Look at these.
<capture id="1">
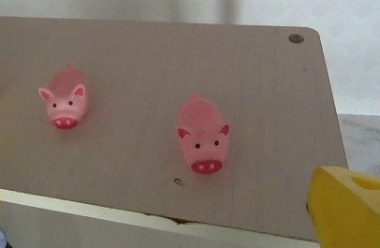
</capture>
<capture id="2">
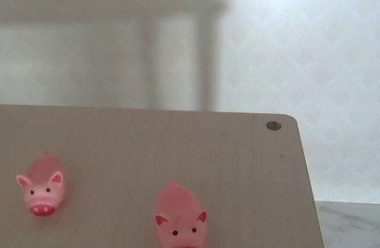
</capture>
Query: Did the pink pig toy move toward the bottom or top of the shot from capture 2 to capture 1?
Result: top
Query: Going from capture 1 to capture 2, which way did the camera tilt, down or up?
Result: up
